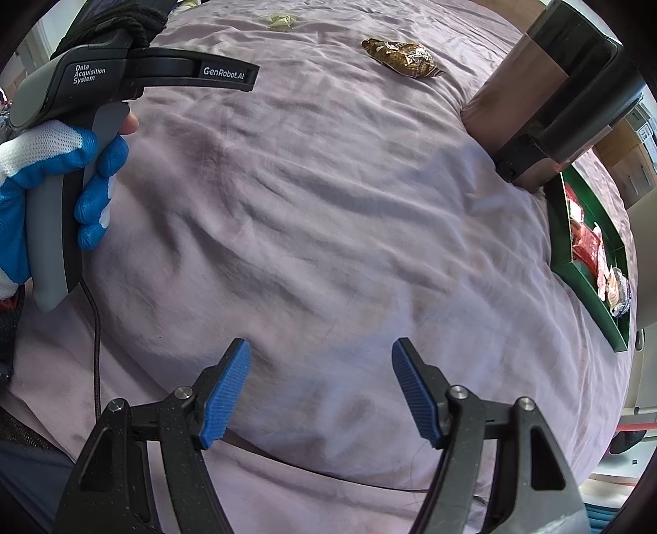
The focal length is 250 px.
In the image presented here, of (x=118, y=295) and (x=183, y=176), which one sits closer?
(x=118, y=295)

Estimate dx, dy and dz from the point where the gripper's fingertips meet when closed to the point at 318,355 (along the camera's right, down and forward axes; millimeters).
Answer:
(-3, 9, 8)

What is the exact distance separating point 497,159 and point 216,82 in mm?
274

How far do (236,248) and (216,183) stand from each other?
5.4 cm

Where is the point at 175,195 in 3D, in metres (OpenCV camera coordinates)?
(-0.102, -0.056, 0.151)

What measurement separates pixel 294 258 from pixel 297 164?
72mm

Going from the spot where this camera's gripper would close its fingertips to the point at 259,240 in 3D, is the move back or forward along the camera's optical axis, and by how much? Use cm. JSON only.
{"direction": "forward", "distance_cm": 1.9}

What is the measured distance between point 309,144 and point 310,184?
0.041m

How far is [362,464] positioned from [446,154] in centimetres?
25.5

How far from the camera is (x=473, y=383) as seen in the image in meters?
0.145

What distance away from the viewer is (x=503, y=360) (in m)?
0.152

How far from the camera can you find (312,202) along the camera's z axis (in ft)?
0.530

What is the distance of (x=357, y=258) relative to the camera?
155mm

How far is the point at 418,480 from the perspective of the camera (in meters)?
0.127

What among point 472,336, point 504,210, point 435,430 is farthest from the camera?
point 504,210

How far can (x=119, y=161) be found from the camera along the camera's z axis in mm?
103

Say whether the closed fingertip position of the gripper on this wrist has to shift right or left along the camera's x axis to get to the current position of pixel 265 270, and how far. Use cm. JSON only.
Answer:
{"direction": "left", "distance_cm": 3.3}

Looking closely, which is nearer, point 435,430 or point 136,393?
point 435,430

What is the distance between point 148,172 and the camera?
0.154 m

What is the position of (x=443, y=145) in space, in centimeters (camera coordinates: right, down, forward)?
(11.3, -12.0, 19.1)

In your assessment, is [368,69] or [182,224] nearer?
[182,224]

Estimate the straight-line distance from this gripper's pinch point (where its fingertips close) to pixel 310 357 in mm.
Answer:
14

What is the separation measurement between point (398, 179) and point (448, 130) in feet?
0.311

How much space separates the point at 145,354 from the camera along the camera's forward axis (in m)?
0.130

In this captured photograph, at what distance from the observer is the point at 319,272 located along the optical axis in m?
0.149

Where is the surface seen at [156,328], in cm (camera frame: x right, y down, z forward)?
(-10.1, 3.3, 12.9)

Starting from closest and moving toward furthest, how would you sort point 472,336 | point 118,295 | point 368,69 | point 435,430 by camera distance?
point 435,430, point 118,295, point 472,336, point 368,69
